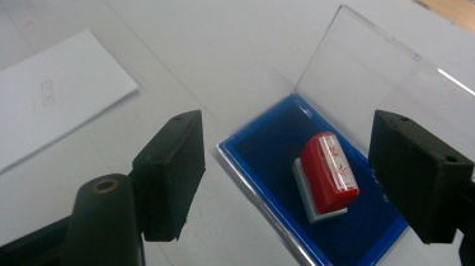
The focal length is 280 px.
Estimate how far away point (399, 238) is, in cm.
18.7
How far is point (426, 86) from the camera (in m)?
0.210
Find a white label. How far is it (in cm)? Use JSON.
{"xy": [337, 161], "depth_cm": 16.0}
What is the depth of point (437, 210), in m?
0.069
